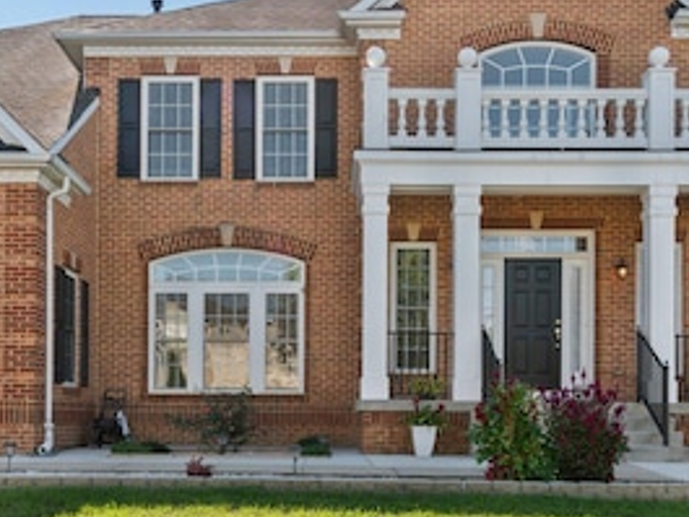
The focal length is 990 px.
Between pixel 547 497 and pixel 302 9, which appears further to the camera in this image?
pixel 302 9

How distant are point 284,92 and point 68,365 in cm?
543

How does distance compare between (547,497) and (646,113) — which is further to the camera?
(646,113)

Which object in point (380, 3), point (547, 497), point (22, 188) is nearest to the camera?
point (547, 497)

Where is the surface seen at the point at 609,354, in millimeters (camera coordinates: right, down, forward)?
(4018, 1469, 15059)

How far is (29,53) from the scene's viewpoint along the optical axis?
17705 mm

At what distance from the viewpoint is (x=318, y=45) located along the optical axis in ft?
51.1

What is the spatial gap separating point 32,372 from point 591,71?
30.2 feet

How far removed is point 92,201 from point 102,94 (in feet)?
5.60

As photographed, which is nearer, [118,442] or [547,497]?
[547,497]

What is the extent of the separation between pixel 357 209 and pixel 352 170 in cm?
61

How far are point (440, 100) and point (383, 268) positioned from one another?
2506 mm

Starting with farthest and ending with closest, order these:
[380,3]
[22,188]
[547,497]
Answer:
[380,3] > [22,188] > [547,497]

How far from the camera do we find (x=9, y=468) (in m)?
10.5

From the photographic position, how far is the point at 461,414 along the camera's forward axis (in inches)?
521

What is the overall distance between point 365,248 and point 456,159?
68.4 inches

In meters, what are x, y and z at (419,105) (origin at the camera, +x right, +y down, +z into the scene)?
(1.04, -2.13, 13.82)

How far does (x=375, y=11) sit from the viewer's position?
49.1 ft

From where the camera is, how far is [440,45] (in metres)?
15.1

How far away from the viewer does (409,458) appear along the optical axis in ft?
41.4

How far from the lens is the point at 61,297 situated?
13.6m

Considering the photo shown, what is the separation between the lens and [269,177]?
1557 cm

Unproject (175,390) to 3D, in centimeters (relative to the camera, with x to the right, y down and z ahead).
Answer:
(-266, 208, 1529)
